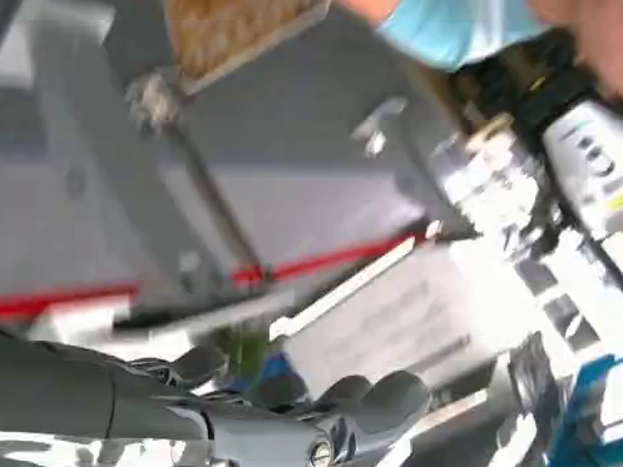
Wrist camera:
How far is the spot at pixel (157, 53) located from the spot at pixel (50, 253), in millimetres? 1331 millimetres or so.
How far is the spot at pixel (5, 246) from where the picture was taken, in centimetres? About 240.5 centimetres from the camera.
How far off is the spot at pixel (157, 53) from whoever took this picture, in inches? Close to 74.9 inches.
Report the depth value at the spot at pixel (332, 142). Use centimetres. Somewhere near 347.0 centimetres.
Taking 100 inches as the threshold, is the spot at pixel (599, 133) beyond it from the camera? No
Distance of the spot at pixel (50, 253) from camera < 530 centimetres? Yes
